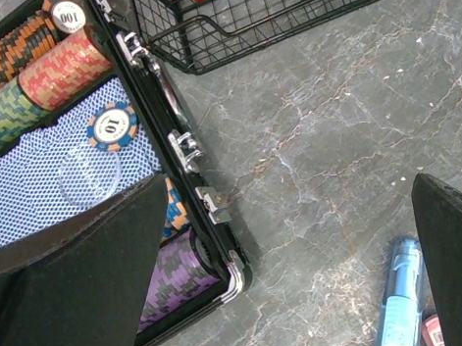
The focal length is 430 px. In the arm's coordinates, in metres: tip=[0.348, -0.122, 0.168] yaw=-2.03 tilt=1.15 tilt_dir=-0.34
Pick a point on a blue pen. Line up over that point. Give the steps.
Blue pen: at (396, 344)
Going straight down, the gripper lands at: (350, 213)
Gap right in the image ≈ 0.026 m
Gap up in the image ≈ -0.081 m
Image right, in the arm's axes = (cos(yaw), sin(yaw)) = (cos(-2.03), sin(-2.03)) = (-0.443, -0.896)
Image up, in the arm's axes = (-sin(yaw), cos(yaw)) = (0.896, -0.443)
Move = gap right × image right + gap up × image up = 0.026 × (-0.443, -0.896) + (-0.081) × (0.896, -0.443) = (-0.084, 0.013) m
Goal = tip + move = (0.348, -0.122) + (-0.084, 0.013) = (0.264, -0.109) m
Distance to move = √((-0.084)² + 0.013²) = 0.085 m
Lined up already (within 0.02 m)? 0.085 ≥ 0.02, so no
